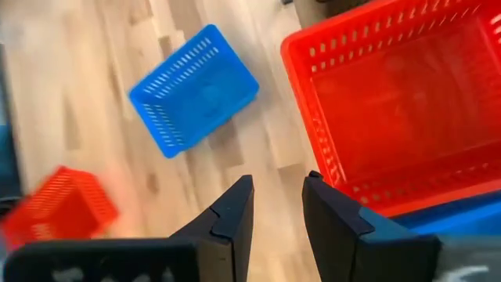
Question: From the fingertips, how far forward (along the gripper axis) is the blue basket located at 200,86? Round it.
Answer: About 29 cm

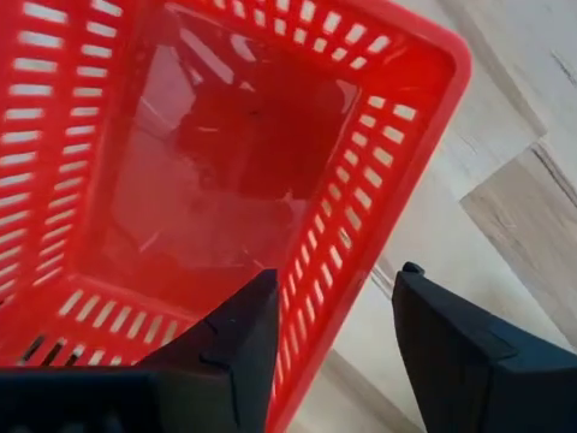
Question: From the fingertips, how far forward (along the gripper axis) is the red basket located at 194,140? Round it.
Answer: About 6 cm

